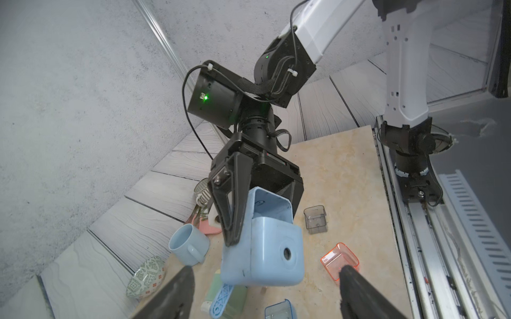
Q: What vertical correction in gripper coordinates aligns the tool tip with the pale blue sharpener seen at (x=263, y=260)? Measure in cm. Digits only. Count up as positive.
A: -2.4
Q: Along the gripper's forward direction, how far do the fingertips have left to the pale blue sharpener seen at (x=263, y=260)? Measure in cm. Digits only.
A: 2.4
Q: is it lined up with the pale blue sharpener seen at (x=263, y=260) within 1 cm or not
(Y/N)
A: N
